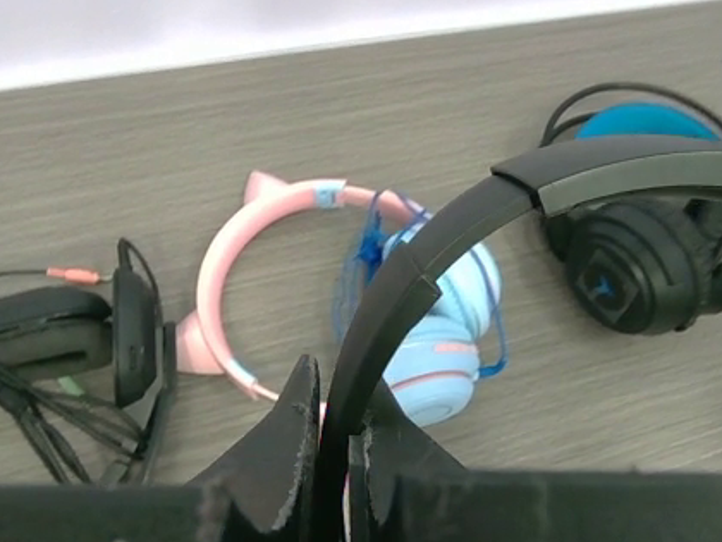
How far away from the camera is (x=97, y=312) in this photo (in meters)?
0.411

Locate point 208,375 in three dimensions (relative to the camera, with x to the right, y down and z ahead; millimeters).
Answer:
(-105, 72, 462)

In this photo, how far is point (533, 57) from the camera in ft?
2.079

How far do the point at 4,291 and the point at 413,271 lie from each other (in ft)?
1.472

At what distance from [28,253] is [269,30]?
27.4cm

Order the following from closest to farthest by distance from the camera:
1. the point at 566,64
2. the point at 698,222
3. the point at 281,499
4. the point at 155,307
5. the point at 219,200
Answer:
the point at 281,499
the point at 155,307
the point at 698,222
the point at 219,200
the point at 566,64

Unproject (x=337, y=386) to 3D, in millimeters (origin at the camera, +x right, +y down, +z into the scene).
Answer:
(-4, 18, 105)

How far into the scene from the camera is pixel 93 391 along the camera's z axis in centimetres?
44.4

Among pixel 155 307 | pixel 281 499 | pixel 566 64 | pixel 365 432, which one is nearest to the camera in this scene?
pixel 281 499

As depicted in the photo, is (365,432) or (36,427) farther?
(36,427)

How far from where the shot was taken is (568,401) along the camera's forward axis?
48.8 centimetres

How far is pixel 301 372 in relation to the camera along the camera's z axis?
0.457 feet

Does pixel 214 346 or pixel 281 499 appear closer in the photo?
pixel 281 499

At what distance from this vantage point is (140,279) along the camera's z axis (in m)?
0.424

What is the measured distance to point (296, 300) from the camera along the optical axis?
1.625 ft

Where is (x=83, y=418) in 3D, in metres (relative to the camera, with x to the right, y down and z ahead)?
(-0.175, 0.093, 0.419)

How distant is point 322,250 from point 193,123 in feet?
0.509

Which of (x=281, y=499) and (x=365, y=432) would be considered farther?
(x=365, y=432)

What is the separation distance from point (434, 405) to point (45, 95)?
399 mm

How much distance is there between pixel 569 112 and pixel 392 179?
18.1cm

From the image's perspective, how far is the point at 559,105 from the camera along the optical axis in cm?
61.1

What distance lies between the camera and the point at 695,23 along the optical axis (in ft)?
2.246

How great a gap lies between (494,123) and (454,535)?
0.584 metres
